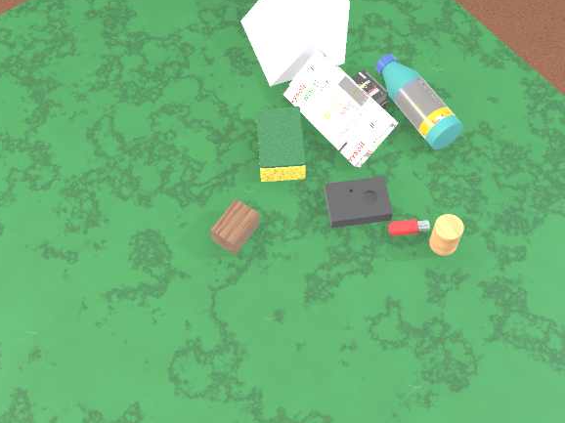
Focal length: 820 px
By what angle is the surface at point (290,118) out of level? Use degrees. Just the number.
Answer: 0
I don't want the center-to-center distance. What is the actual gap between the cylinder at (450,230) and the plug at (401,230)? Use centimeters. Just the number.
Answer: 0.6
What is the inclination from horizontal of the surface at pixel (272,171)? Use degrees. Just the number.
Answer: 89
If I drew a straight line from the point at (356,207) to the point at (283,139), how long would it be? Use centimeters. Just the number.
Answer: 13.2
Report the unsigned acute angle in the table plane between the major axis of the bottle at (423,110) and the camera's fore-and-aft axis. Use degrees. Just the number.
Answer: 30
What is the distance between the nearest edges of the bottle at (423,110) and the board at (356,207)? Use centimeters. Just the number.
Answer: 7.9
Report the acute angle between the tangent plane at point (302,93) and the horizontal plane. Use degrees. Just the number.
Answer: 37
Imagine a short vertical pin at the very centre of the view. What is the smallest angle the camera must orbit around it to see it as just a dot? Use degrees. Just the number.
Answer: 29
